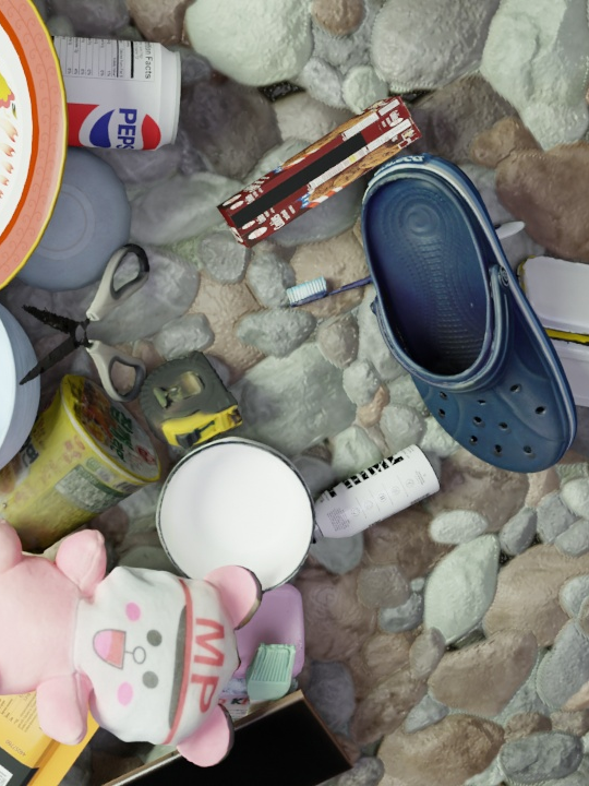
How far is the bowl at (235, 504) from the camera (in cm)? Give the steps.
Edges: (155, 514), (314, 513)
Physical size: about 11.8 cm
Apparent size = sqrt((314 - 155)^2 + (514 - 513)^2) = 159 px
Focal length: about 1000 px
Distance from the camera = focal length * physical size / apparent size = 1000 * 11.8 / 159 = 74.2 cm
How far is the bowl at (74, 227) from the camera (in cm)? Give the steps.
Edges: (100, 157), (46, 290)
Physical size: about 10.1 cm
Apparent size = sqrt((100 - 46)^2 + (290 - 157)^2) = 144 px
Distance from the camera = focal length * physical size / apparent size = 1000 * 10.1 / 144 = 70.1 cm
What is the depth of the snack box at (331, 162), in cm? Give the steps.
Edges: (229, 227), (409, 111)
Physical size: about 15.1 cm
Apparent size = sqrt((409 - 229)^2 + (227 - 111)^2) = 214 px
Distance from the camera = focal length * physical size / apparent size = 1000 * 15.1 / 214 = 70.6 cm
